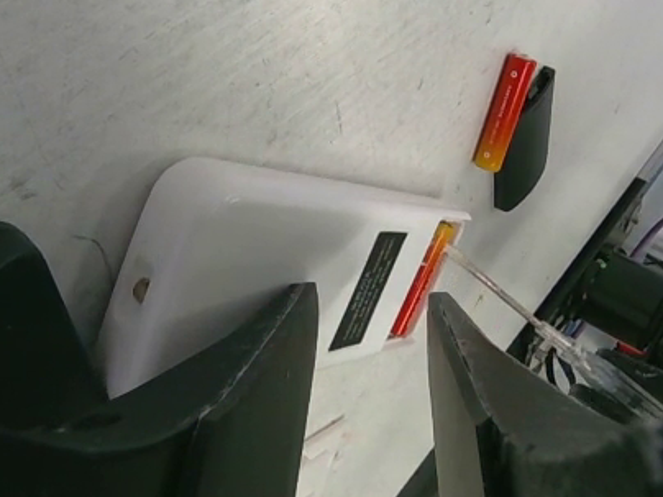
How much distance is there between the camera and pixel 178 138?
12.8 centimetres

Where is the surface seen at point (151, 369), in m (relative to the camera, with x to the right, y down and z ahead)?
(-0.035, 0.024, 0.132)

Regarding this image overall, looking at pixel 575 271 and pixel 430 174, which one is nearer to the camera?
pixel 430 174

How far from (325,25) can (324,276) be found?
0.060m

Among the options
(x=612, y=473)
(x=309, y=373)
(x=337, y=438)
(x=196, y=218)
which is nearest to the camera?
(x=612, y=473)

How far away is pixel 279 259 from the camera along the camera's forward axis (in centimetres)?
14.7

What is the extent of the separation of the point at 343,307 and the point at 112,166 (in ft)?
0.257

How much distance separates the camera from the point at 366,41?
0.158 meters

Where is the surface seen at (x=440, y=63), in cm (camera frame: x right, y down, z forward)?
(3.3, -5.6, 18.9)

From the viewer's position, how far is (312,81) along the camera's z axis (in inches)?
5.89

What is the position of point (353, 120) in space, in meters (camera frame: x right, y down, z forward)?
(0.006, -0.034, 0.169)

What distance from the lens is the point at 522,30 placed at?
221 mm

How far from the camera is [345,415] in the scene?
10.20 inches

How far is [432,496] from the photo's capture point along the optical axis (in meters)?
0.435

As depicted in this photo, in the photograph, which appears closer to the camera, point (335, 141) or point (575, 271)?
point (335, 141)

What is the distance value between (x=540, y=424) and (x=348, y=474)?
239 mm

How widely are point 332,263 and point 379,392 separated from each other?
0.426 ft

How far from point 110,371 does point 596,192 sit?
37.4 cm

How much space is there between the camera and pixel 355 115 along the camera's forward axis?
0.169 metres

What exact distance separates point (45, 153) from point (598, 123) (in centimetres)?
31.4

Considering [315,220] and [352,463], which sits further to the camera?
[352,463]

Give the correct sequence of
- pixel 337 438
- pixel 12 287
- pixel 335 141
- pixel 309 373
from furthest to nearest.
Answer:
pixel 337 438 > pixel 335 141 > pixel 309 373 > pixel 12 287

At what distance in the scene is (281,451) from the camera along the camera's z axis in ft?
0.366
